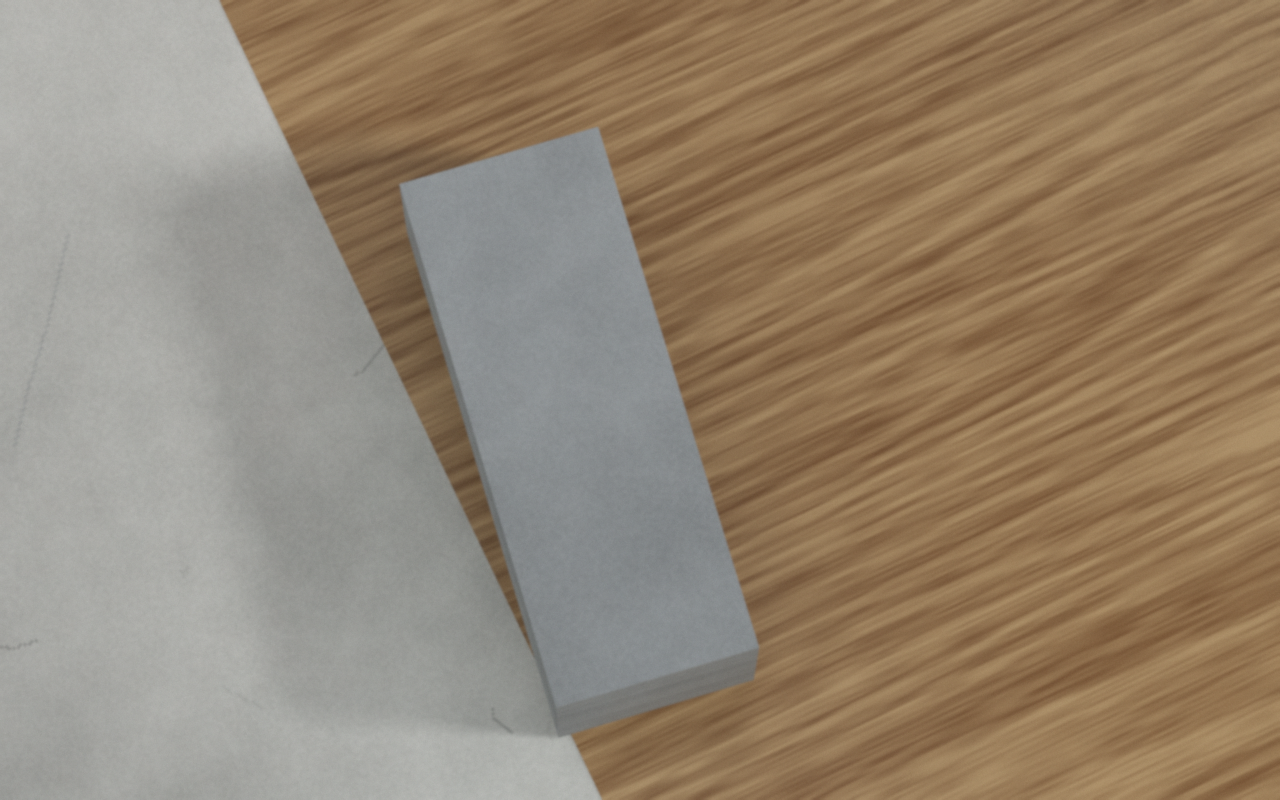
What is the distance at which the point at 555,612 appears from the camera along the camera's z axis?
929mm

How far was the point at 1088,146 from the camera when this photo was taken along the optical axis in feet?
3.24

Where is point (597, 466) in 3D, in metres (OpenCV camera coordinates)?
(-0.008, 0.012, 0.935)

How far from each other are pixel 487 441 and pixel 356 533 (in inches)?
1.83

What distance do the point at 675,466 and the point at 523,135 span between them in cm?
8.7

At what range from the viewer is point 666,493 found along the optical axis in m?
0.93

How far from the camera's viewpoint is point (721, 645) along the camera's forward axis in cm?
92.8

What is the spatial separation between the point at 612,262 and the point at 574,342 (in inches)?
0.66

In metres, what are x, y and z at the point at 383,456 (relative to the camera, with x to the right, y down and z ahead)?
(-0.049, 0.011, 0.973)

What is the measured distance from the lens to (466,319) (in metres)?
0.94

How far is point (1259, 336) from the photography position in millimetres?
978

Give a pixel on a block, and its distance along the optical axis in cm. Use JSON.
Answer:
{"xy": [579, 432], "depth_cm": 93.6}

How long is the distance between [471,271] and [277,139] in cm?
6.4

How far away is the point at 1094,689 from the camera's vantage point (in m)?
0.96

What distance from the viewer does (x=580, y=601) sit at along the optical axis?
0.93 m
